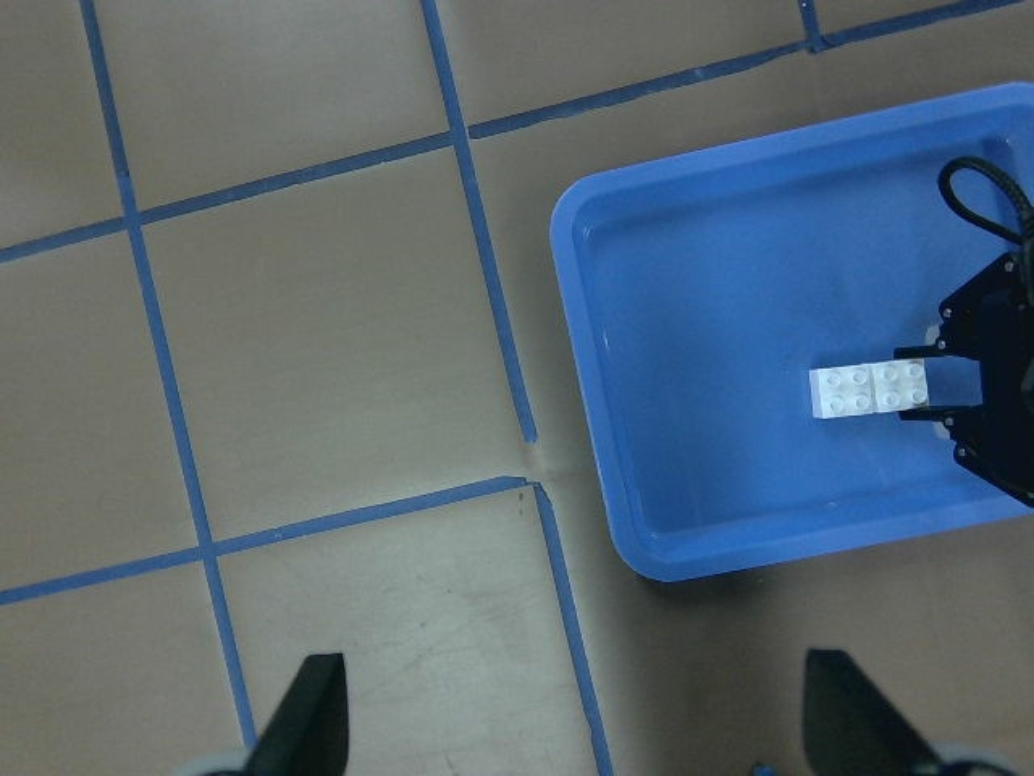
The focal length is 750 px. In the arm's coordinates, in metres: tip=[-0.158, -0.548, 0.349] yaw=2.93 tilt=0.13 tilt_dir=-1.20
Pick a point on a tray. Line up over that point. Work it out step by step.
Tray: at (582, 324)
Spot straight below the gripper: (576, 473)
Offset right in the image ≈ 0.005 m
Offset up in the image ≈ 0.099 m
Image right, in the arm's axes = (cos(yaw), sin(yaw)) = (cos(2.93), sin(2.93)) = (-0.978, 0.210)
Image up, in the arm's axes = (-sin(yaw), cos(yaw)) = (-0.210, -0.978)
Move = offset right * image right + offset up * image up = 0.005 * (-0.978, 0.210) + 0.099 * (-0.210, -0.978) = (-0.026, -0.096) m
Target = tip + move = (-0.158, -0.548) + (-0.026, -0.096) = (-0.184, -0.644) m
Length of the move = sqrt((-0.026)^2 + (-0.096)^2) = 0.099 m
Lined up already (within 0.02 m)? 0.099 >= 0.02, so no
